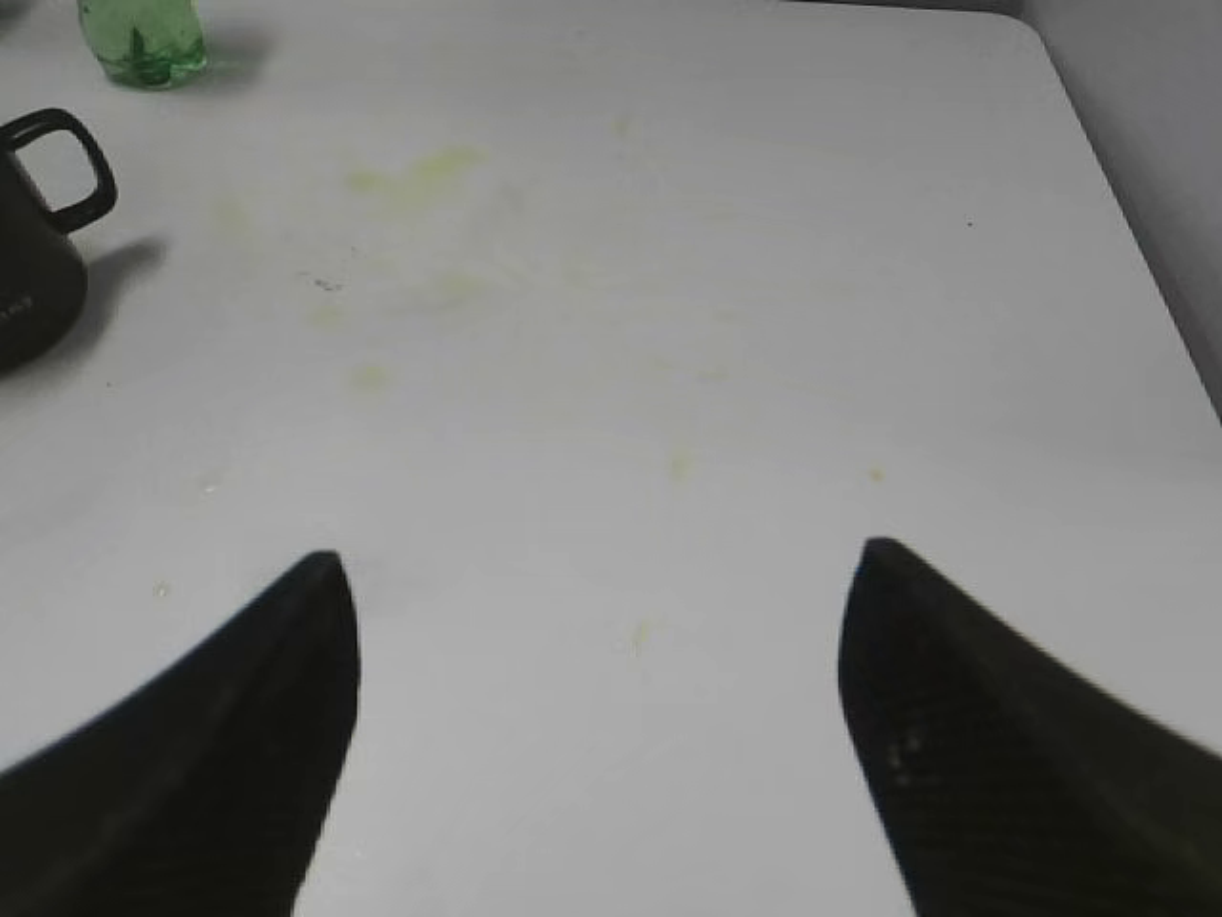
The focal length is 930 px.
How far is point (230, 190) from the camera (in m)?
0.48
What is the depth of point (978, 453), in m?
0.40
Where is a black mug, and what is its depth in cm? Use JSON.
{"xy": [39, 230], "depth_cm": 38.8}
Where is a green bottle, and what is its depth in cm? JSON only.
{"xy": [144, 39], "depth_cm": 51.5}
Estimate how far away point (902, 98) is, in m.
0.56
